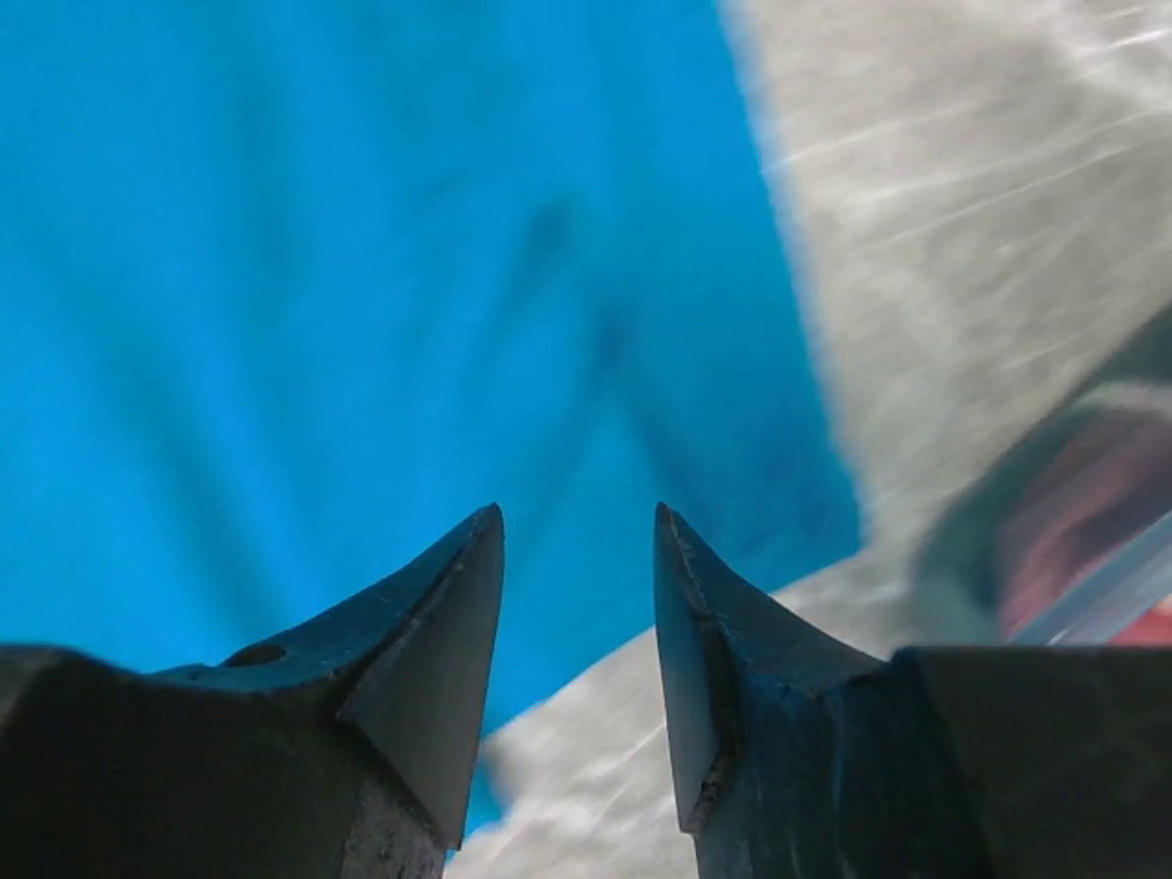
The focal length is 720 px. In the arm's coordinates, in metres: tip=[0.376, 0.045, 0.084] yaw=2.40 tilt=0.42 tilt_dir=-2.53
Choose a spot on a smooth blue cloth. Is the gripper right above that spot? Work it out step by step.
Smooth blue cloth: pixel (363, 270)
Where the gripper would land: (561, 385)
Error right in the picture: about -0.052 m
Error up in the picture: about 0.036 m
Picture right, in the arm's axes = (cos(yaw), sin(yaw)) = (cos(2.40), sin(2.40)) = (-0.737, 0.675)
Picture up, in the arm's axes = (-sin(yaw), cos(yaw)) = (-0.675, -0.737)
Move = error right * picture right + error up * picture up = -0.052 * (-0.737, 0.675) + 0.036 * (-0.675, -0.737) = (0.014, -0.062) m
Goal = tip + move = (0.376, 0.045) + (0.014, -0.062) = (0.390, -0.017) m
Distance to move = sqrt(0.014^2 + (-0.062)^2) = 0.064 m
Lined up (within 0.02 m)? 0.064 >= 0.02, so no
